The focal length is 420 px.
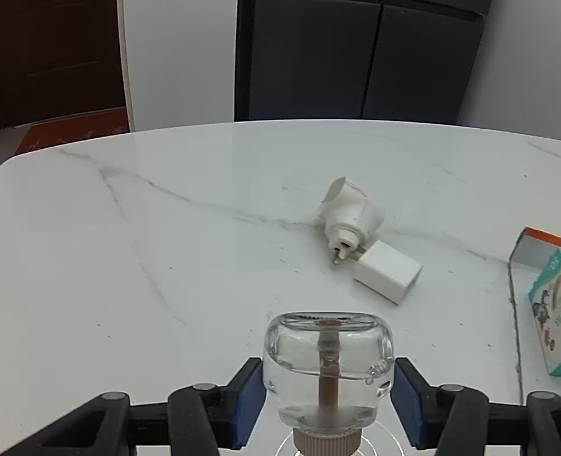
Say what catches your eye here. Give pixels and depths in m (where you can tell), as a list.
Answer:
- clear glass bottle (327, 367)
- white marble table (107, 256): 0.389 m

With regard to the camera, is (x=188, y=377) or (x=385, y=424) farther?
(x=188, y=377)

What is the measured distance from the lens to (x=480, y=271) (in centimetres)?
39.4

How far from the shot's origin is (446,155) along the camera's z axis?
565 millimetres

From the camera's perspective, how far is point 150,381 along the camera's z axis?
29.4 centimetres

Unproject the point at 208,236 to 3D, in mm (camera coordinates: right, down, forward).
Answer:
(-72, 7, 415)

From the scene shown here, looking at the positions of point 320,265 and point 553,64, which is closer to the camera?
point 320,265

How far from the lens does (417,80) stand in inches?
54.22

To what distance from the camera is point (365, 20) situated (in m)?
1.208

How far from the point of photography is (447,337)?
1.090 ft

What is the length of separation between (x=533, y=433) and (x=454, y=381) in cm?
25.8

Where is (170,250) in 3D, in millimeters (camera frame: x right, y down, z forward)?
(-108, 20, 398)

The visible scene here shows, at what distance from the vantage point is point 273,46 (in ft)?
4.046

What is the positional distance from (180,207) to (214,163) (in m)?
0.089

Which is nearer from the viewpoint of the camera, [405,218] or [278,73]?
[405,218]

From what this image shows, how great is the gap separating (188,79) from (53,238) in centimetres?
95.5

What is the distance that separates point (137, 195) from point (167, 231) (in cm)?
7.8

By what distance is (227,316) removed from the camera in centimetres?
34.2
